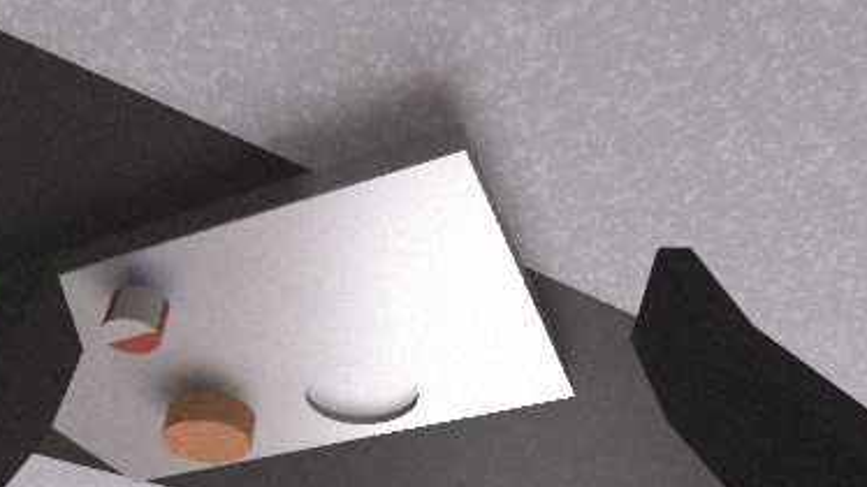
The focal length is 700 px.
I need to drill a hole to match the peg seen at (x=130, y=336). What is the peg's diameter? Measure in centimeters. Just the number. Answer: 1.8
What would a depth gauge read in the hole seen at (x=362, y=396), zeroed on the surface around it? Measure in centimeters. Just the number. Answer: 0.3
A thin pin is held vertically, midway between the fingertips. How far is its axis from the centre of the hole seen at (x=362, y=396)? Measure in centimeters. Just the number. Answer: 13.7
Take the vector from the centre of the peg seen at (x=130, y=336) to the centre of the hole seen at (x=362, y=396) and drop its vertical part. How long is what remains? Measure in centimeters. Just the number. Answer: 8.8
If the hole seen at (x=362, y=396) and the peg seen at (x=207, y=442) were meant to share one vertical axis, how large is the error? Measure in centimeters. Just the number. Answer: 5.9
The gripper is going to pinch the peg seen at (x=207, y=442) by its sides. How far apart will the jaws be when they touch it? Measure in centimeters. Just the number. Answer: 3.3
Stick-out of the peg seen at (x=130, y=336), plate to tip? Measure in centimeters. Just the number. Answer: 1.2
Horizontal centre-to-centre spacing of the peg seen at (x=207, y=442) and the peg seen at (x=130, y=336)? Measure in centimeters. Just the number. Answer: 7.0
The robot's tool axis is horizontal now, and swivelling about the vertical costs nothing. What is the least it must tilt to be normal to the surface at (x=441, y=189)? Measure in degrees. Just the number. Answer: 90
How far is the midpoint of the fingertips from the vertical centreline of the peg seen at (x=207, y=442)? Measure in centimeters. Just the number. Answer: 16.4
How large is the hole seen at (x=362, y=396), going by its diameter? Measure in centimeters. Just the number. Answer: 4.2
